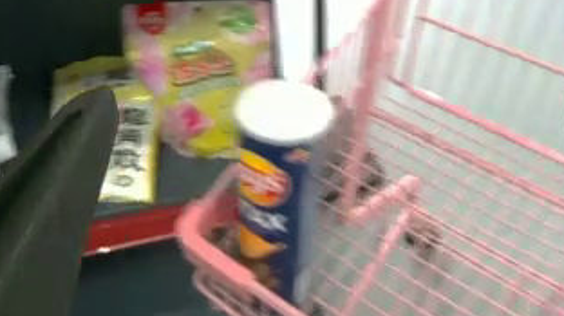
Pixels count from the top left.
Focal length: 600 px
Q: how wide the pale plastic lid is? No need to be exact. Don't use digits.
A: sixty-six millimetres
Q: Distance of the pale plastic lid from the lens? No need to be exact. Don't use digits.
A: three hundred ninety-six millimetres
